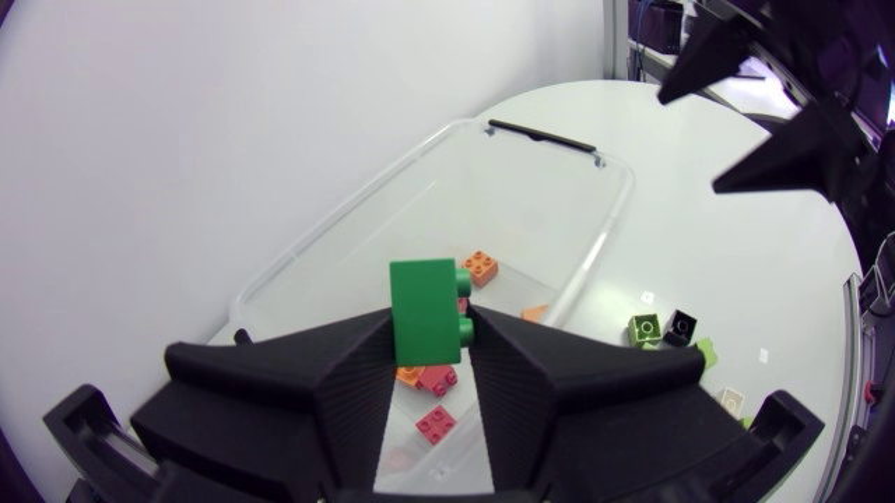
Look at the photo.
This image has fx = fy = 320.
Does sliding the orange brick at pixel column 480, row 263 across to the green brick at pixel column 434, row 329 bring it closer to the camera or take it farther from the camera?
closer

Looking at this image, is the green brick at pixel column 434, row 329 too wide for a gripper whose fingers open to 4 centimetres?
no

